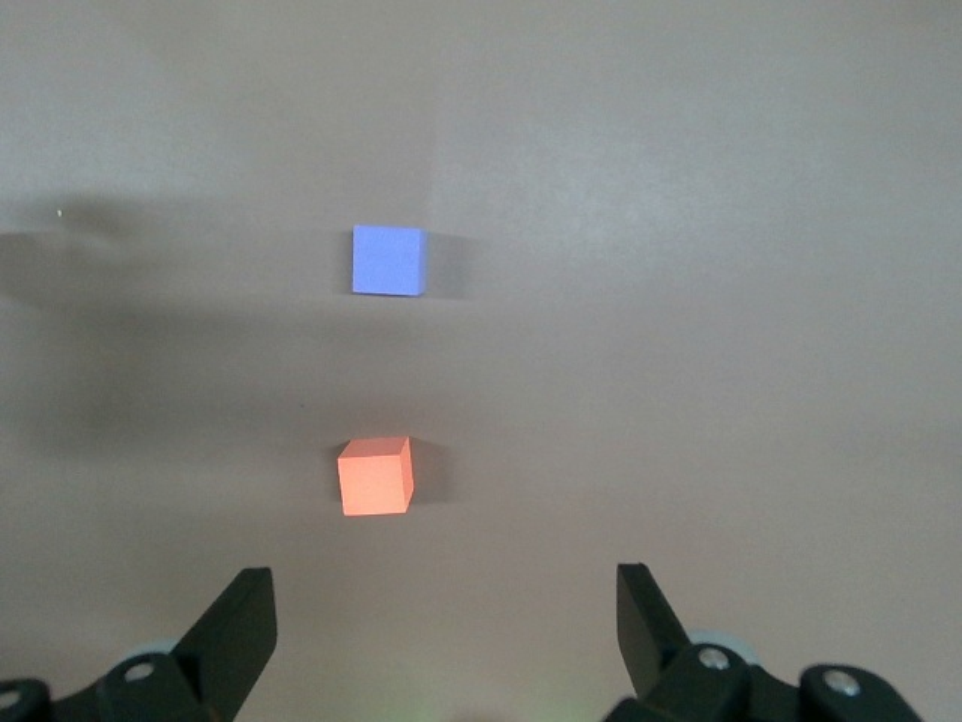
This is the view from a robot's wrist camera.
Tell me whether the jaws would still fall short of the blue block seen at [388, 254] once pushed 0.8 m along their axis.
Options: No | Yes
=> No
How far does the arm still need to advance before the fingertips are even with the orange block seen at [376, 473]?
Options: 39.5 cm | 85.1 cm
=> 39.5 cm
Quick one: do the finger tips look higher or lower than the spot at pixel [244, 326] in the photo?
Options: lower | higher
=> lower
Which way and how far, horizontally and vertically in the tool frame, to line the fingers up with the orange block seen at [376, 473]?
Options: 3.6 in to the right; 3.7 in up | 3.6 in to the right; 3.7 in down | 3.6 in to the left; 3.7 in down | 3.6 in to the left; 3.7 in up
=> 3.6 in to the left; 3.7 in down
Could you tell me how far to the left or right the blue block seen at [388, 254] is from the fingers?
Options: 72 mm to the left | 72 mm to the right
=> 72 mm to the left
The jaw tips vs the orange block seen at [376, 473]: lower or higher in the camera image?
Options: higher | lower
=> lower
